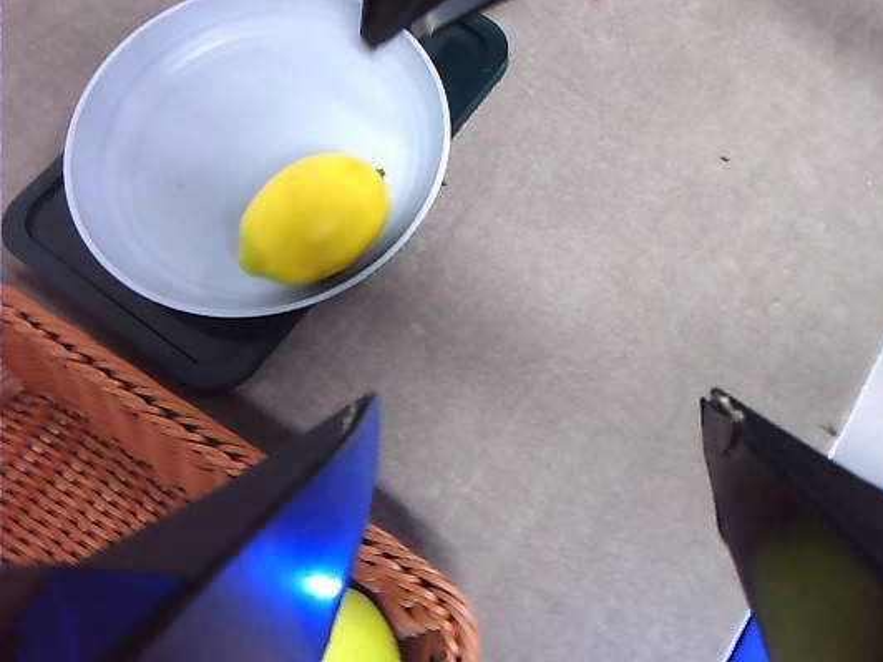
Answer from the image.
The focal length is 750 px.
Q: In 3D, how far are the fingertips from the brown wicker basket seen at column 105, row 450? Reply in plain English.
A: The fingertips are 12.7 in from the brown wicker basket.
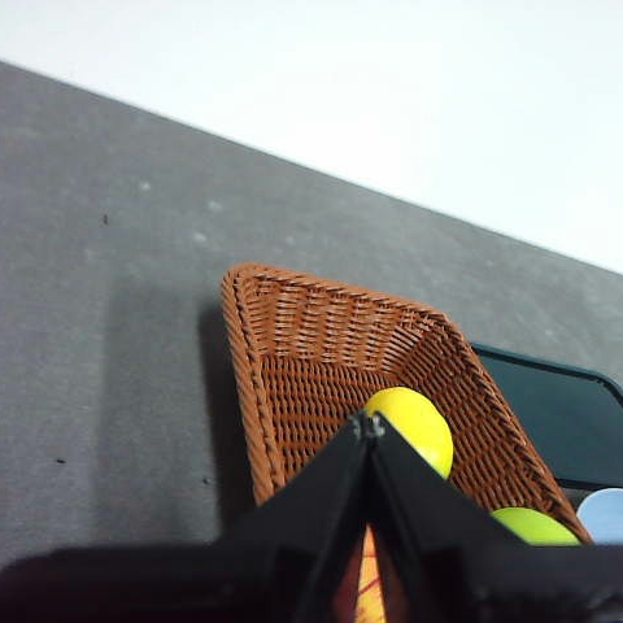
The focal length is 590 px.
Q: In 3D, how far are the fingertips from the yellow lemon seen at column 414, row 415? Reply in plain English.
A: The fingertips are 8.6 in from the yellow lemon seen at column 414, row 415.
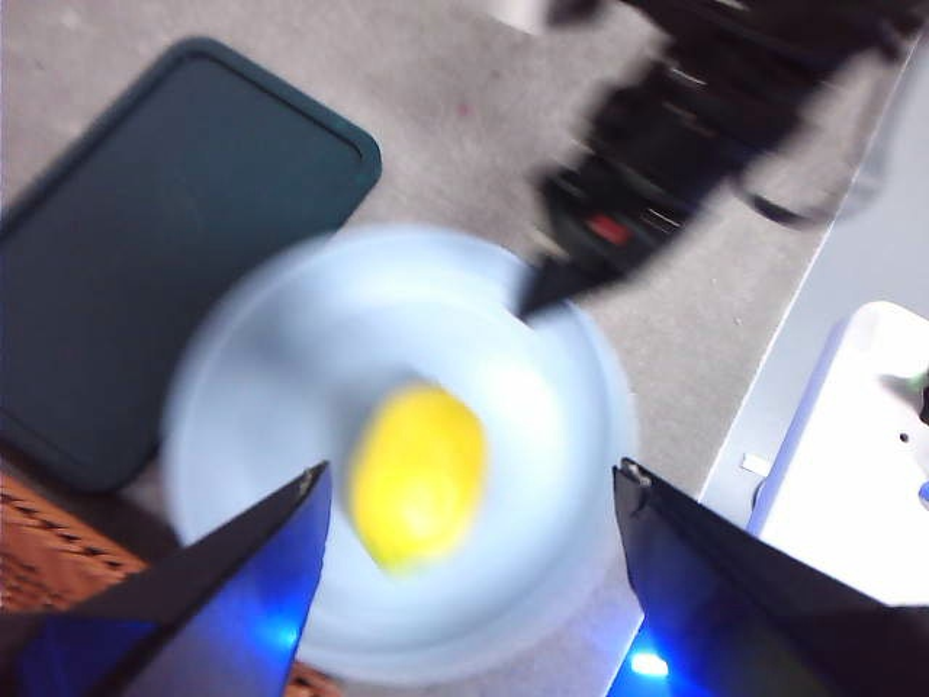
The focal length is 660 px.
Q: In 3D, how far are the fingertips from the brown wicker basket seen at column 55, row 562? Reply in plain English.
A: The fingertips are 10.3 in from the brown wicker basket.
